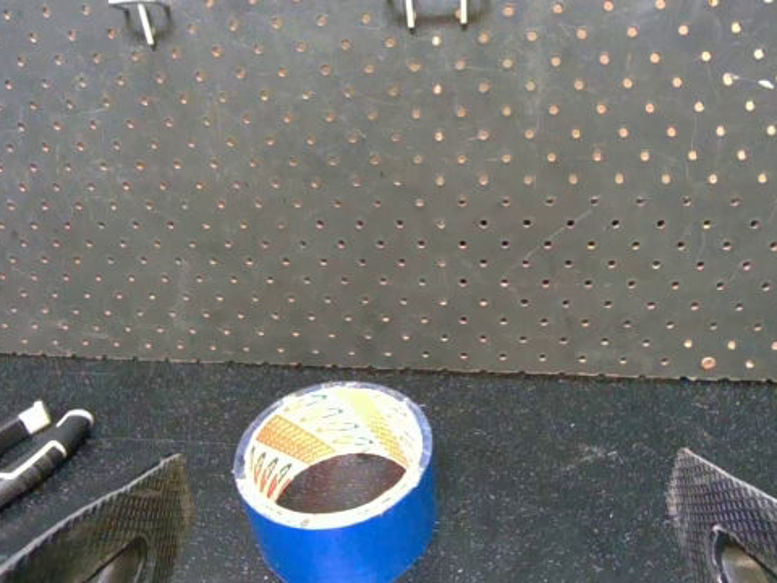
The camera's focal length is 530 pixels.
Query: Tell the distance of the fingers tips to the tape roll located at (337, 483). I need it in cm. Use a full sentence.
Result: The Euclidean distance from the gripper fingertips to the tape roll located at (337, 483) is 20.9 centimeters.
